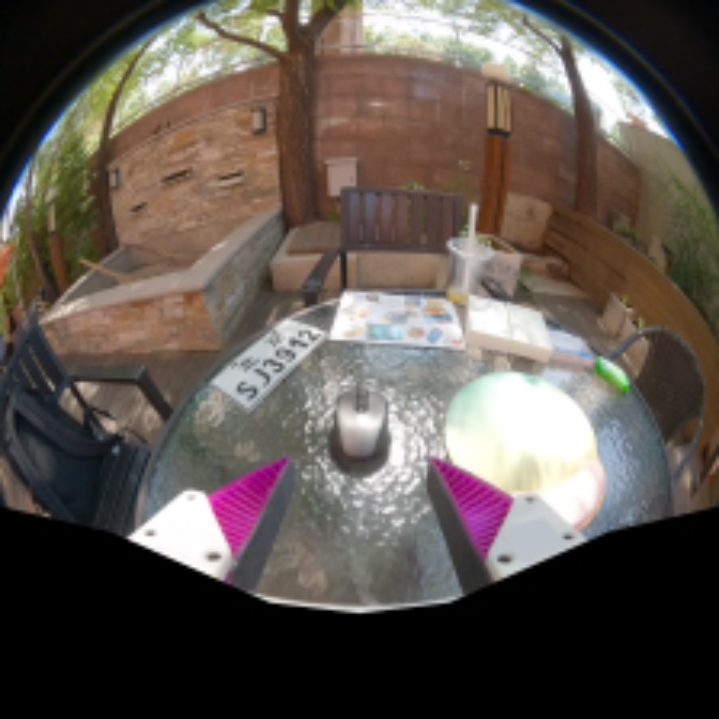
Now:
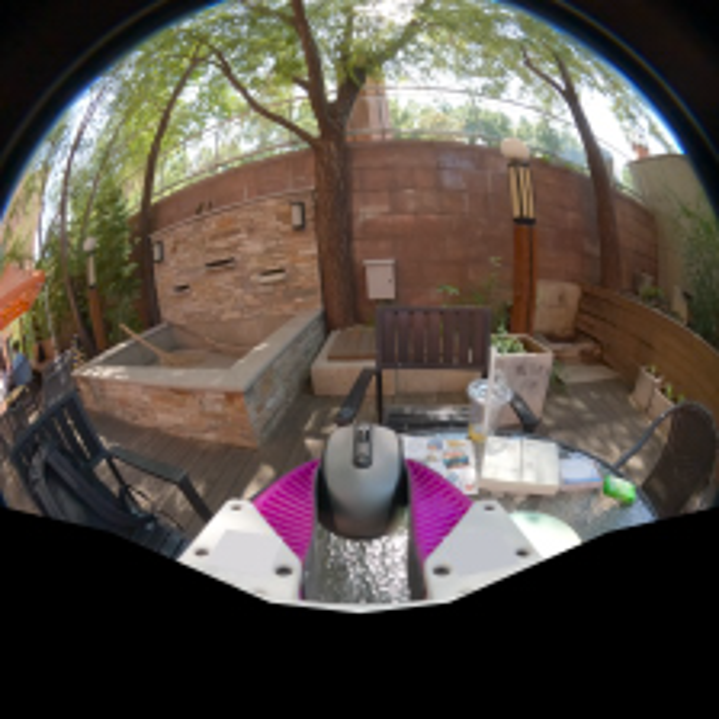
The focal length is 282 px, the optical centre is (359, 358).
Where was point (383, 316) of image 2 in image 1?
[348, 197]
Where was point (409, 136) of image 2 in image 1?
[382, 52]
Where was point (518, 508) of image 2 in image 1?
[512, 369]
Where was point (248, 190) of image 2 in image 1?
[208, 104]
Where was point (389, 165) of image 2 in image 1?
[359, 74]
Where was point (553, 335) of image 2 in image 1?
[520, 245]
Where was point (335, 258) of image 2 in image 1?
[296, 157]
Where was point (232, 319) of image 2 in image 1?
[189, 228]
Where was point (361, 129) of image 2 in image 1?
[331, 45]
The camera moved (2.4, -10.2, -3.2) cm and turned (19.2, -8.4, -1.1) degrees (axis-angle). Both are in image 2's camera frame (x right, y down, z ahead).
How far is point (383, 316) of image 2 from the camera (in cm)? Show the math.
Match in image 1: (348, 197)
Lens distortion: too large to triangulate
Depth ~ 112.9 cm
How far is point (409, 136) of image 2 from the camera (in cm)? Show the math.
Match in image 1: (382, 52)
Lens distortion: too large to triangulate
Depth ~ 249.8 cm
